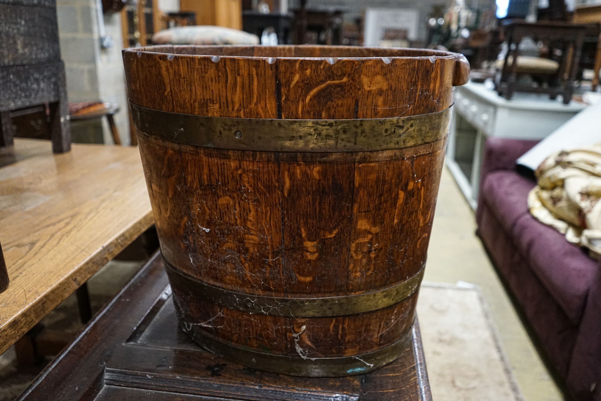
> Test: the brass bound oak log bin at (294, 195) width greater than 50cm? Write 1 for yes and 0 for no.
0
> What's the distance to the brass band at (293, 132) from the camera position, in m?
About 0.678m
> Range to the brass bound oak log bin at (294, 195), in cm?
About 70.3cm
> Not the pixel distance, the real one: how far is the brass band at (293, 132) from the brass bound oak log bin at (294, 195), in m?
About 0.068m
